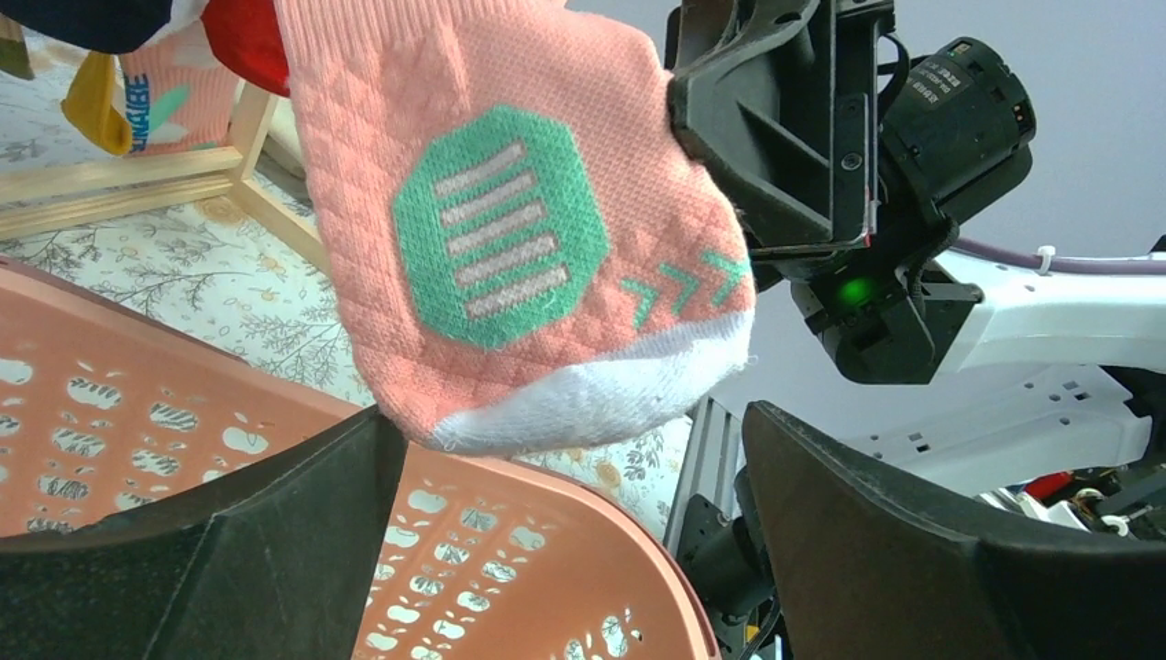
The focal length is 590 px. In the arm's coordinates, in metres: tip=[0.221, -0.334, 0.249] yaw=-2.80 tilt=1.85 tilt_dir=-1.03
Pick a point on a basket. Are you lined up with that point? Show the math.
Basket: at (524, 574)
Going straight down, the gripper lands at: (577, 410)
Error right in the picture ≈ 0.047 m, ignoring height (the point only appears left of the landing spot because of the viewpoint)
Error up in the picture ≈ 0.044 m, ignoring height (the point only appears below the landing spot because of the viewpoint)
Picture right, in the arm's axes = (cos(yaw), sin(yaw)) = (cos(-2.80), sin(-2.80)) = (-0.942, -0.335)
Picture up, in the arm's axes = (-sin(yaw), cos(yaw)) = (0.335, -0.942)
Move = error right × picture right + error up × picture up = 0.047 × (-0.942, -0.335) + 0.044 × (0.335, -0.942) = (-0.030, -0.057) m
New position = tip + move = (0.221, -0.334) + (-0.030, -0.057) = (0.191, -0.391) m
Distance to move = √((-0.030)² + (-0.057)²) = 0.064 m
Lined up (within 0.02 m)? 0.064 ≥ 0.02, so no
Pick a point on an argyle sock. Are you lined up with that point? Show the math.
Argyle sock: at (532, 237)
Going straight down, the gripper lands at: (577, 410)
Error right in the picture ≈ -0.033 m
Error up in the picture ≈ -0.001 m
Picture right, in the arm's axes = (cos(yaw), sin(yaw)) = (cos(-2.80), sin(-2.80)) = (-0.942, -0.335)
Picture up, in the arm's axes = (-sin(yaw), cos(yaw)) = (0.335, -0.942)
Move = error right × picture right + error up × picture up = -0.033 × (-0.942, -0.335) + (-0.001) × (0.335, -0.942) = (0.031, 0.012) m
New position = tip + move = (0.221, -0.334) + (0.031, 0.012) = (0.252, -0.322) m
Distance to move = √(0.031² + 0.012²) = 0.033 m
Lined up (within 0.02 m)? 0.033 ≥ 0.02, so no
